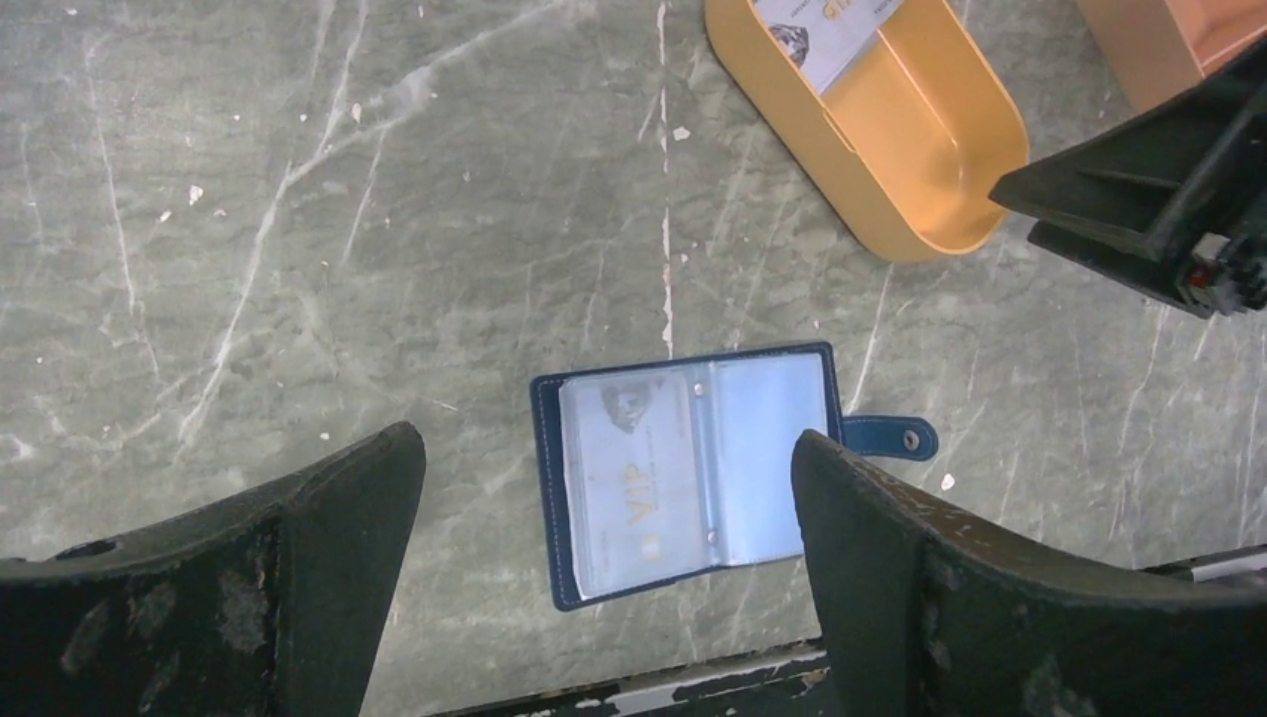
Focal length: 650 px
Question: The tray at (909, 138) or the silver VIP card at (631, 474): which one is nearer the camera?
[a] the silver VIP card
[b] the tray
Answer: a

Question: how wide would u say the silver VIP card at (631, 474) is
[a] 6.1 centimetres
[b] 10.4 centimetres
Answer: a

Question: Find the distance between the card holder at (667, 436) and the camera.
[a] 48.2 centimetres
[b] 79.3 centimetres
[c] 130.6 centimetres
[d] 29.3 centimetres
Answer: d

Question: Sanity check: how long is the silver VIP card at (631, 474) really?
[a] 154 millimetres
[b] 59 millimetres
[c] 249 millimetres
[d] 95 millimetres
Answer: d

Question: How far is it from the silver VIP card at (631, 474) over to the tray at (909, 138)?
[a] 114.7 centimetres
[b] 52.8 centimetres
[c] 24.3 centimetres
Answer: c

